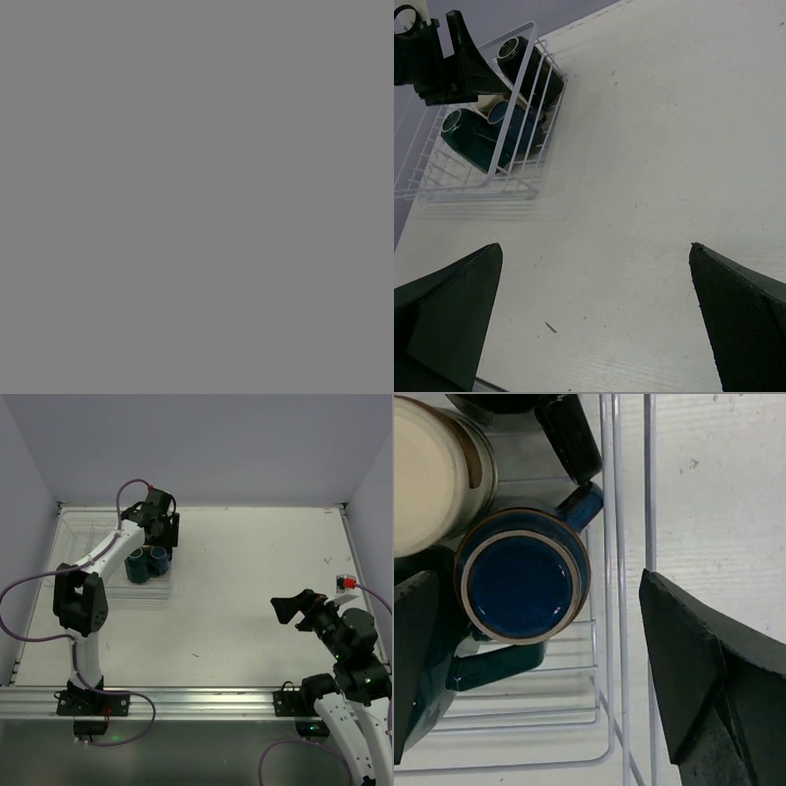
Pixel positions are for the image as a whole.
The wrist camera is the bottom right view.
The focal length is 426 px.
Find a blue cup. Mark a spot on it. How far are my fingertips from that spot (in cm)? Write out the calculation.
Where the fingertips would meet: at (534, 599), depth ≈ 14.8 cm
Blue cup: at (521, 588), depth ≈ 18.0 cm
Forward = object depth − fingertip depth = 18.0 − 14.8 = 3.2 cm
Right of the fingertips ≈ -0.7 cm
Down from the fingertips ≈ 0.1 cm
Distance = √(forward² + right² + down²) = √(3.2² + (-0.7)² + 0.1²) = 3.3 cm
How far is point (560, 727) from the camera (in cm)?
30.6
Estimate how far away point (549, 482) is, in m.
0.27
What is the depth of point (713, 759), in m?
0.08
